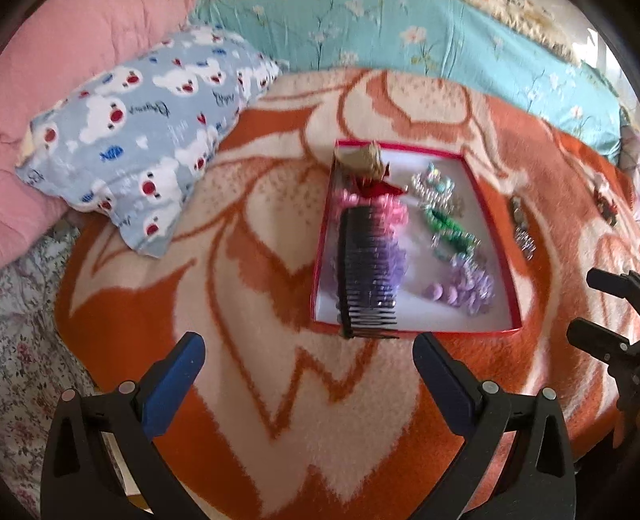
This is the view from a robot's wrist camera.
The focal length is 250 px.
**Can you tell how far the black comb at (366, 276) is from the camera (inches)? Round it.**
Approx. 8 in

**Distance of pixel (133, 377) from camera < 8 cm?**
Nope

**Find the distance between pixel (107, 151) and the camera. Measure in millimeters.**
Approx. 203 mm

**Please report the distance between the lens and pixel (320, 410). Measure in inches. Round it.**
Approx. 7 in

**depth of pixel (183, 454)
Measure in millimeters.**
Approx. 153 mm

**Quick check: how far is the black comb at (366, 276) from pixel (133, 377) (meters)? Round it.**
Approx. 0.27 m

